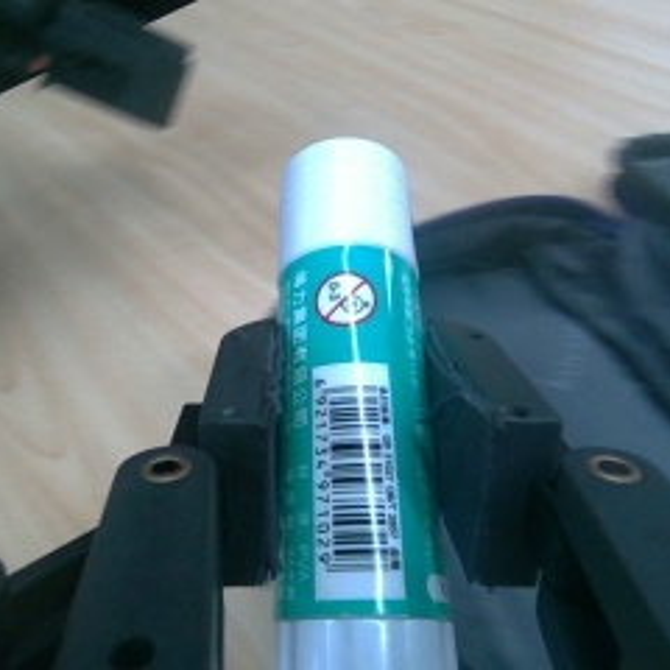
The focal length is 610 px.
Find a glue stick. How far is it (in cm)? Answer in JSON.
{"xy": [361, 590], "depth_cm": 7.3}
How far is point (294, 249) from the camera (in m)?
0.106
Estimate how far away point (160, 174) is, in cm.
29.9
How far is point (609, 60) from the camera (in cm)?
31.7
